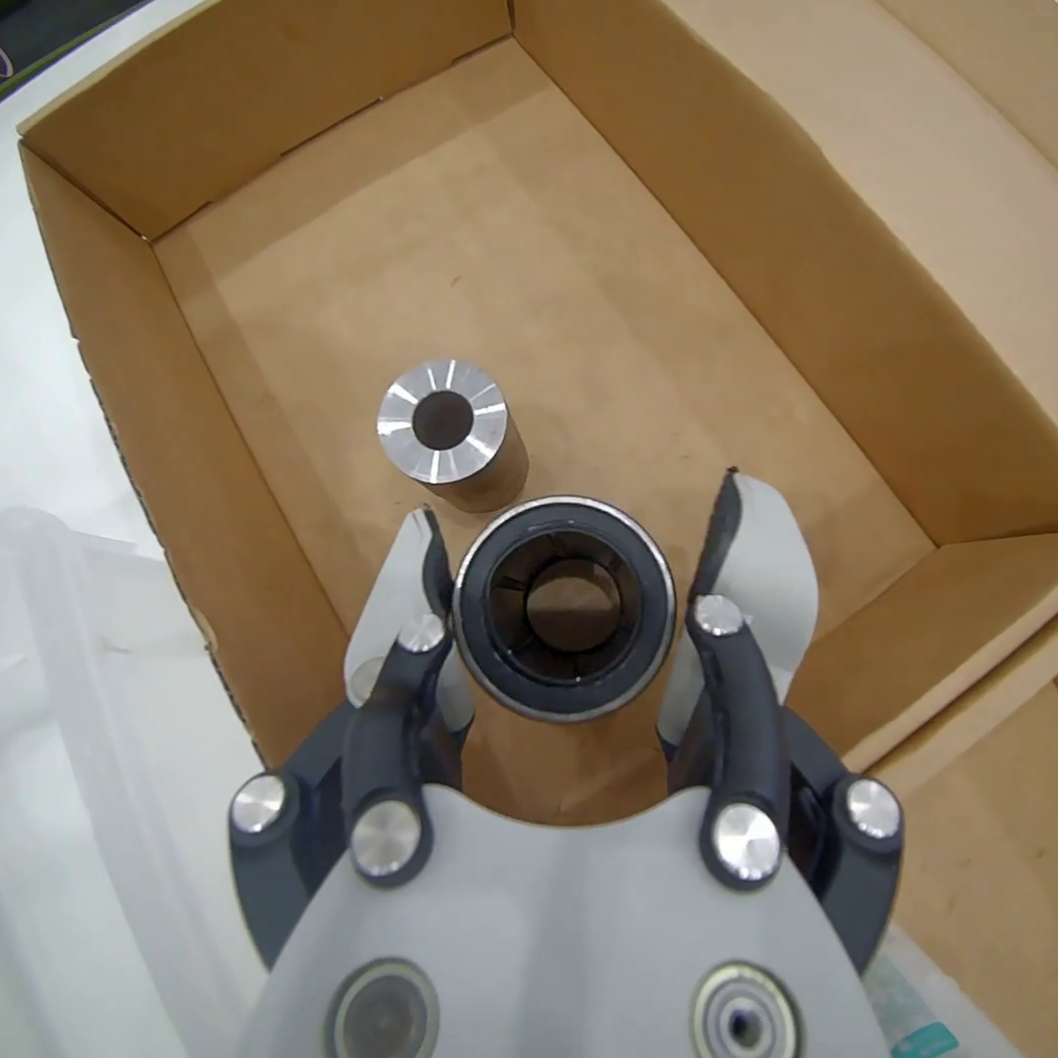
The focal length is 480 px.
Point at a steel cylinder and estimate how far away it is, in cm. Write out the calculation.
Pixel: (444, 425)
Edge pixels: (396, 467), (509, 411)
Apparent span = √((509 − 396)² + (467 − 411)²) = 126 px
True span ≈ 3.5 cm
Distance from the camera = focal length × true span ÷ apparent span = 480 × 3.5 ÷ 126 = 13.3 cm
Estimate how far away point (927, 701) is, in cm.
10.4
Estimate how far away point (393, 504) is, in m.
0.183
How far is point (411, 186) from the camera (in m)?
0.208
